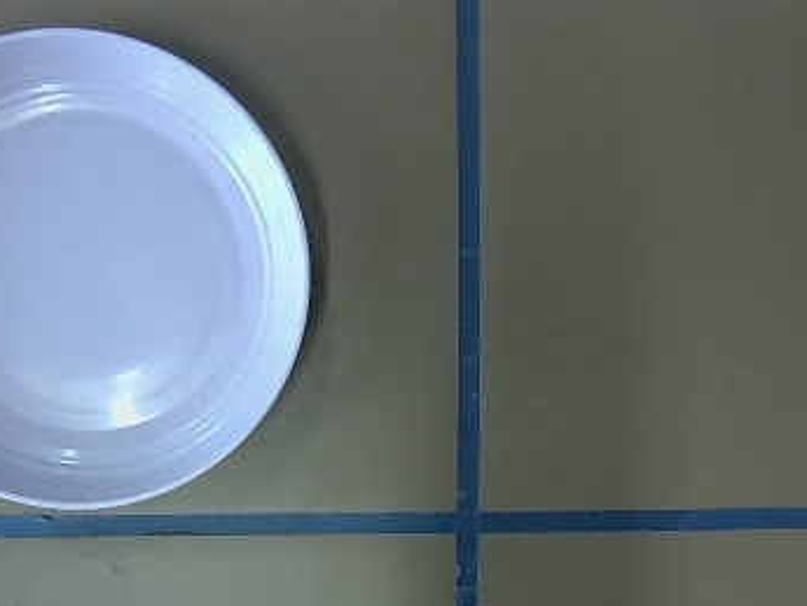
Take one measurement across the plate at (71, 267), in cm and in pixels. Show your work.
True span ~ 20.0 cm
Edges: (21, 31), (116, 506)
Span in pixels = sqrt((116 - 21)**2 + (506 - 31)**2) = 484 px
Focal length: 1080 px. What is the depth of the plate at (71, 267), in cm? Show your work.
Depth = focal length * true span / span in pixels = 1080 * 20.0 / 484 = 44.6 cm
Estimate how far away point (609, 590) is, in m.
0.498
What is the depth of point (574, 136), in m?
0.477
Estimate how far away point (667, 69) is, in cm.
47.5
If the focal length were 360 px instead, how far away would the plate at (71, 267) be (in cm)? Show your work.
Depth = focal length * true span / span in pixels = 360 * 20.0 / 484 = 14.9 cm
